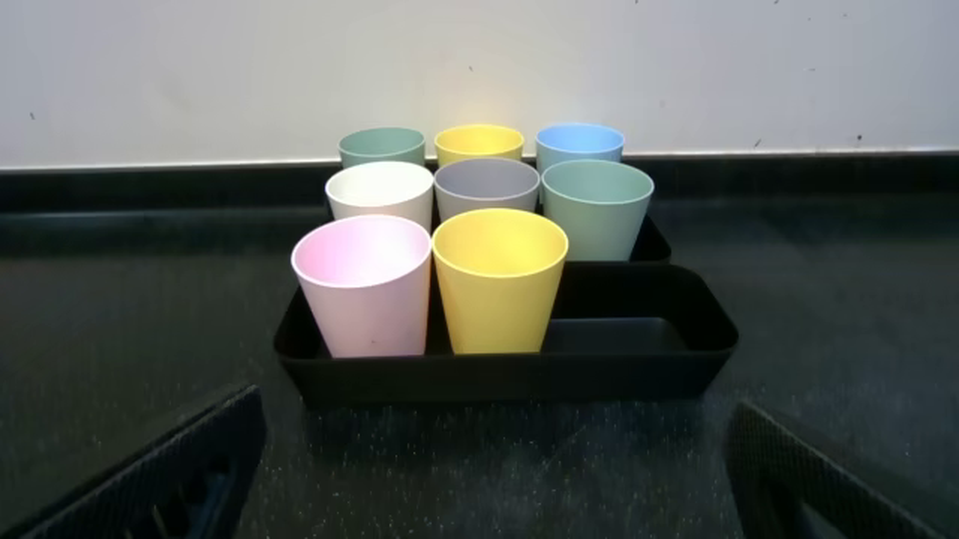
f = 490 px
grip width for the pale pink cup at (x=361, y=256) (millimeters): 67
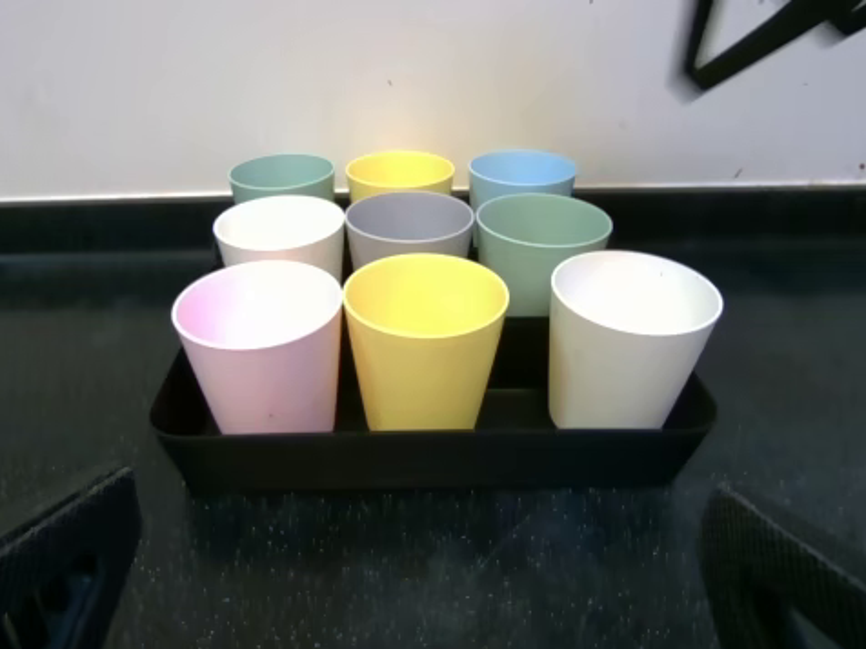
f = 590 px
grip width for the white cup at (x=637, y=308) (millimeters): 66
